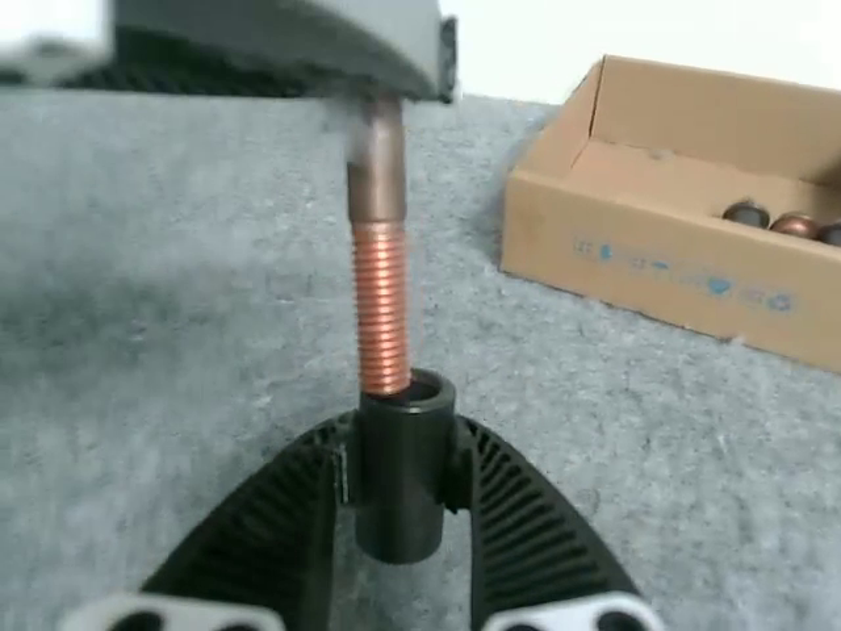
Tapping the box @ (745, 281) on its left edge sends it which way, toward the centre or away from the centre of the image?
away from the centre

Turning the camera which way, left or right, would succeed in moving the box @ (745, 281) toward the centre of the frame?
right

